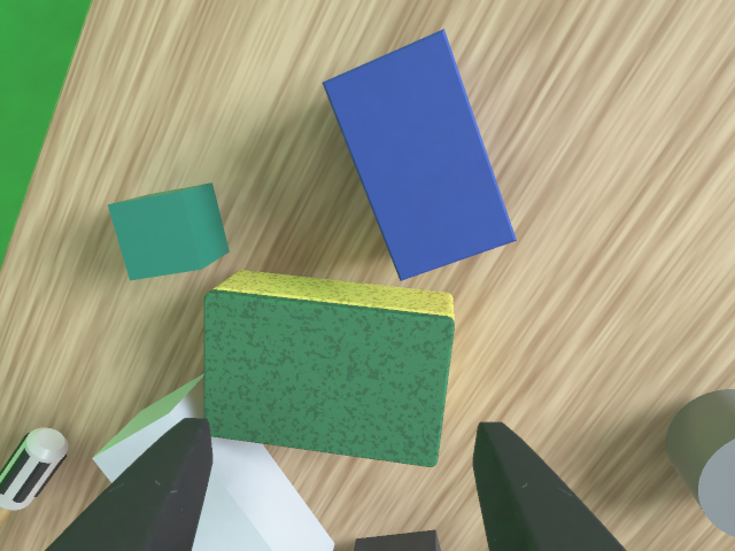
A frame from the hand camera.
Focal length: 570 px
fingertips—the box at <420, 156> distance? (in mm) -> The fingertips are 88 mm from the box at <420, 156>.
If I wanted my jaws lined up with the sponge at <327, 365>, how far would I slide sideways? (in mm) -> Approximately 7 mm to the left.
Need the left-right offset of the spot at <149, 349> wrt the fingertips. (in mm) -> 90 mm to the left to line up with the spot at <149, 349>.
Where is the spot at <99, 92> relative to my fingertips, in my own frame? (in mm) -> Estimate: 99 mm to the left, 68 mm up and 128 mm forward.
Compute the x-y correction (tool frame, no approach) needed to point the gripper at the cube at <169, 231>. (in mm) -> 65 mm to the left and 25 mm up, roughly.
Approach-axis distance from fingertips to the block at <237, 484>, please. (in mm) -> It's 58 mm.
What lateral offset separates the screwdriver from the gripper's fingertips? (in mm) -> Looks like 146 mm to the left.
